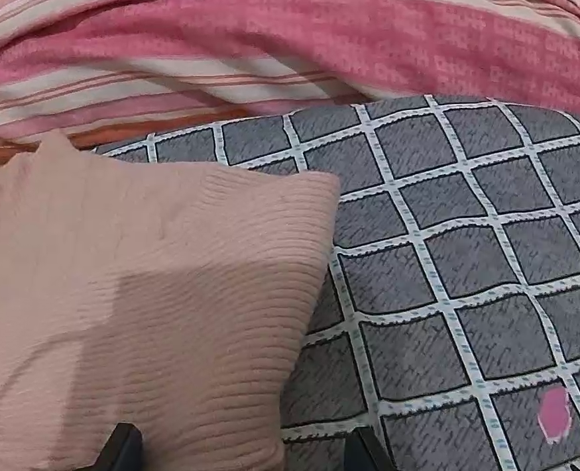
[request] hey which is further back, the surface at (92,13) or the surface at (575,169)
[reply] the surface at (92,13)
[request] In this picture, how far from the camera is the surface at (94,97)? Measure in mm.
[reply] roughly 257 millimetres
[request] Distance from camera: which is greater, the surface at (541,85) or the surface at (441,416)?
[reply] the surface at (541,85)
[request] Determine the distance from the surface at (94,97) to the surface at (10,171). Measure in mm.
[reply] roughly 79 millimetres
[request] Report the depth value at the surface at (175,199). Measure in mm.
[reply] roughly 212 millimetres
